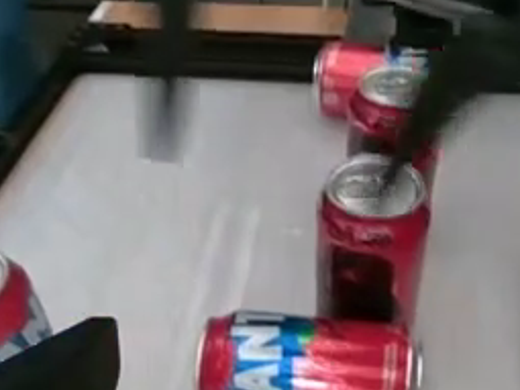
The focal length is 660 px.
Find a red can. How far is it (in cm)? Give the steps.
Pixel: (319, 376)
Endpoints: (197, 364), (419, 385)
Size in the image = sqrt((419 - 197)^2 + (385 - 364)^2) = 223 px
Real size ≈ 12.0 cm
Depth = focal length * real size / size in the image = 660 * 12.0 / 223 = 35.5 cm
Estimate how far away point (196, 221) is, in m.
0.526
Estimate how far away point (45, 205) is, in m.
0.544
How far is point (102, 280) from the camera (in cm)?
48.3
